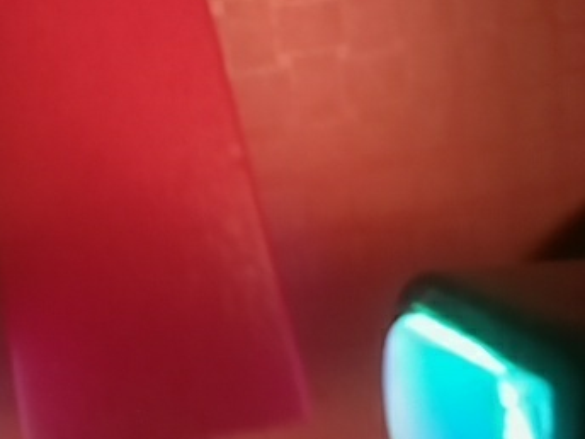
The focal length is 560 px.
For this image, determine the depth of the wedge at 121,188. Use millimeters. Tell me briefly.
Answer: Looks like 57 mm.
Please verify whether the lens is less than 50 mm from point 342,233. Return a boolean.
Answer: False
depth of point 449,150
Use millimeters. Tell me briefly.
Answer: Roughly 84 mm.
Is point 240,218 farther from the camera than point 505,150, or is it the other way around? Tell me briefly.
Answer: Point 505,150 sits farther back.
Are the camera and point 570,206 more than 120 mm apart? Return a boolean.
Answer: False
